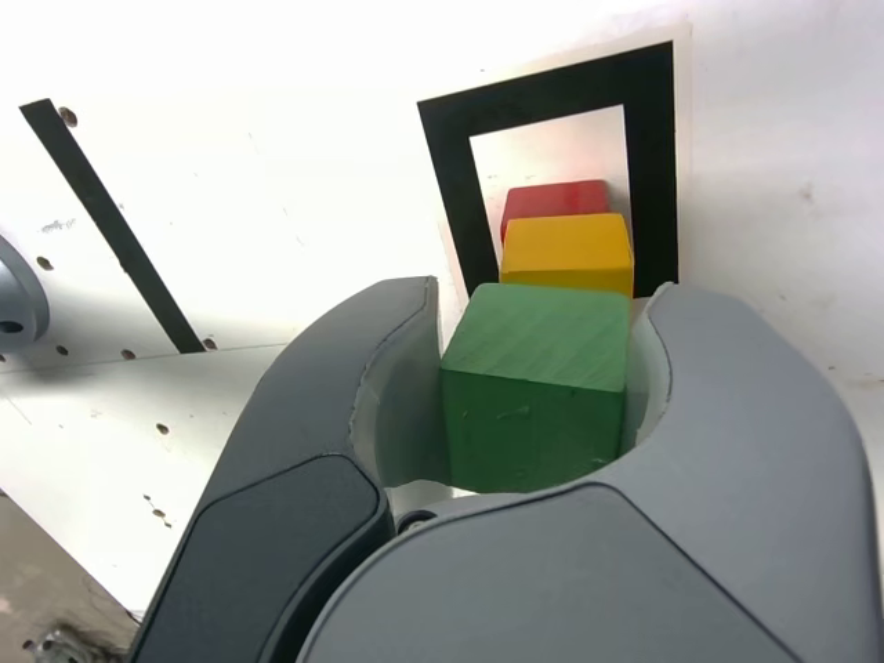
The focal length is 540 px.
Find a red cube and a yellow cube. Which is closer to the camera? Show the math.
Red cube: at (567, 199), depth ~ 21.5 cm
Yellow cube: at (582, 252), depth ~ 16.7 cm
Comparison: 16.7 < 21.5
Closer to the camera: yellow cube
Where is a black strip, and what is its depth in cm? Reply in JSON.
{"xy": [42, 113], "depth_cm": 25.5}
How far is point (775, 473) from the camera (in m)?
0.061
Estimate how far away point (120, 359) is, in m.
0.348
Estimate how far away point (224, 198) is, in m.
0.263
